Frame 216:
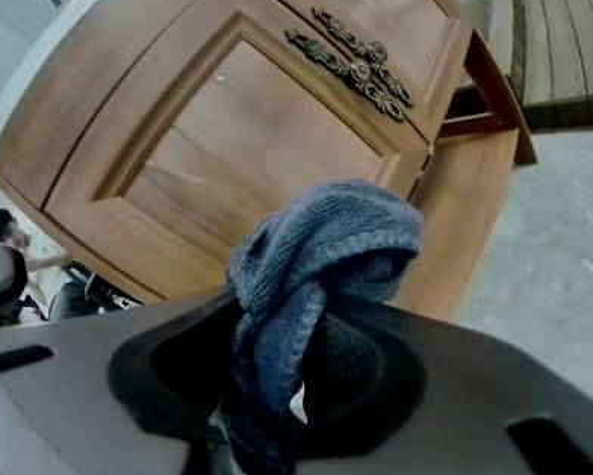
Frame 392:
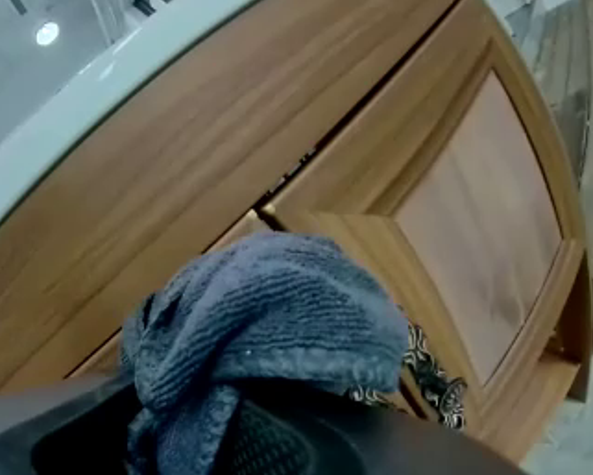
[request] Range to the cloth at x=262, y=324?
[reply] Around 7.9 cm
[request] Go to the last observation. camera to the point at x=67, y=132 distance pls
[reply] Around 8.3 cm
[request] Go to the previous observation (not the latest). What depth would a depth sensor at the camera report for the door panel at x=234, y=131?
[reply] Around 16.8 cm
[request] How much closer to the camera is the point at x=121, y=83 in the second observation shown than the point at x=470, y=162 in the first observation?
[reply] 36.4 cm
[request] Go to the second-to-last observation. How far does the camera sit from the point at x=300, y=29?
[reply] Around 14.9 cm
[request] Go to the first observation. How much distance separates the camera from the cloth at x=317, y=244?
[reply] Around 8.1 cm
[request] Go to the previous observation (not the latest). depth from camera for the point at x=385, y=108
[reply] Around 19.7 cm
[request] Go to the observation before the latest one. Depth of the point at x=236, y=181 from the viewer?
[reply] Around 18.1 cm
